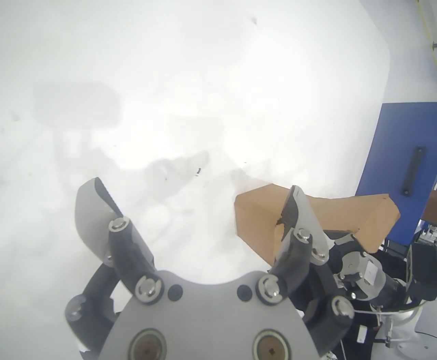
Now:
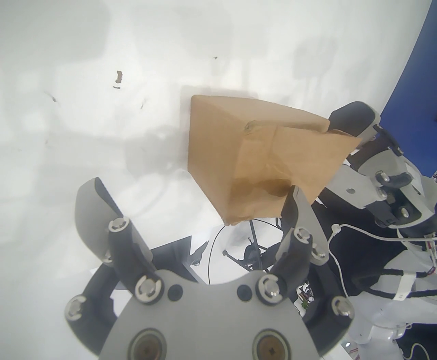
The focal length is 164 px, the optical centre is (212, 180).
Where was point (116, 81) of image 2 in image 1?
[197, 172]
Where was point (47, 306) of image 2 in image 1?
[76, 348]
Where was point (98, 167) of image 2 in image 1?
[172, 219]
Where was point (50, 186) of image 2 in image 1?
[141, 228]
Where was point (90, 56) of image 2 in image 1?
[189, 161]
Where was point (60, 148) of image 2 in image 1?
[158, 205]
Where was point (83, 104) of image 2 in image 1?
[178, 182]
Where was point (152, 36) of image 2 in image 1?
[218, 153]
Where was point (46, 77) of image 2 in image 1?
[167, 168]
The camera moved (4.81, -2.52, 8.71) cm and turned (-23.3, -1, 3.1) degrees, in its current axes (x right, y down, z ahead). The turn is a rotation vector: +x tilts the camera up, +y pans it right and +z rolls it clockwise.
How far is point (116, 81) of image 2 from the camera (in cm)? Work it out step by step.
Same point in image 1: (197, 172)
Lens distortion: small
Corrected for the turn = (197, 172) rotated by (23.3, 1, -3.1) degrees = (196, 101)
Shift in x = 196 - 116 = 80 px
Pixels from centre = 196 - 212 = -16 px
Depth = (focal length * move right - pixels from centre * move ahead) / shift = (164 * 4.81 - (-16) * 8.71) / 80 = (788.84 - (-139.36)) / 80 = 928.2 / 80 = 11.6 cm
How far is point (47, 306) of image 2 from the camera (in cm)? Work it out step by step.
Same point in image 1: (76, 348)
Lens distortion: too large to triangulate
Depth by eye ~ 19.9 cm
